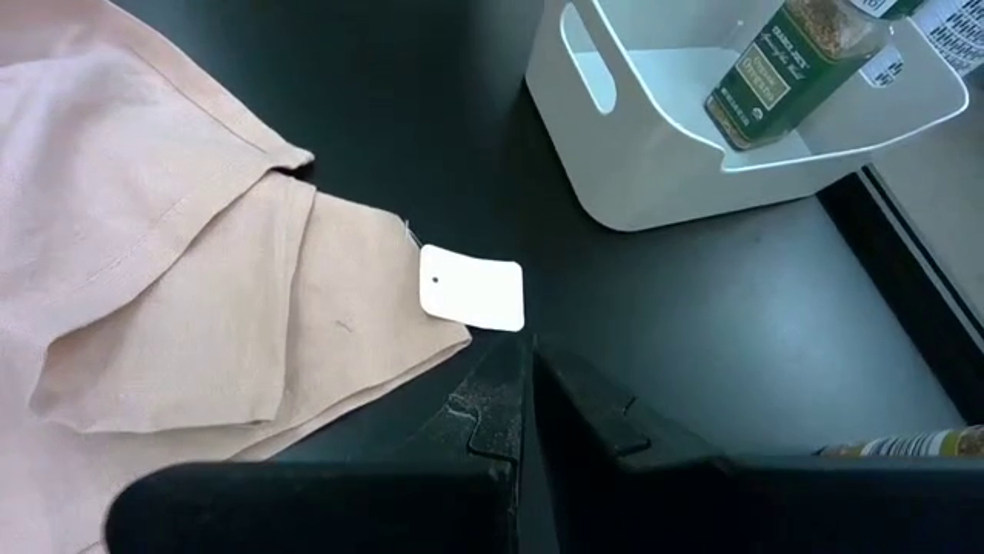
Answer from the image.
Question: Tell me: the green-lidded jar or the pink cloth @ x=212, y=317, which is nearer the camera?
Answer: The pink cloth

Question: Estimate the camera's range to the white tag @ x=469, y=285. A rough figure will do.
Answer: 22 centimeters

Question: Measure the white tag @ x=469, y=285 for me, longest side. A rough figure will do.
Answer: 5 centimeters

